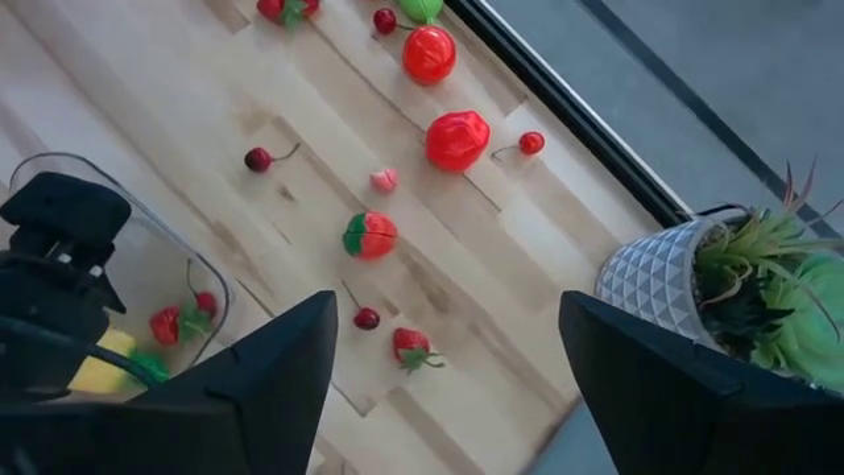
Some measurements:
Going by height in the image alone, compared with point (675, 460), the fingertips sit higher.
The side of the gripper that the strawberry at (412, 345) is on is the left.
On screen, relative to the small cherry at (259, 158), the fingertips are lower.
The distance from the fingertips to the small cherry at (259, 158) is 0.334 metres.
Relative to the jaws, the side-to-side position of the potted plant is 0.208 metres to the right.
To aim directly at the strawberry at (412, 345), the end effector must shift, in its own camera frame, down.
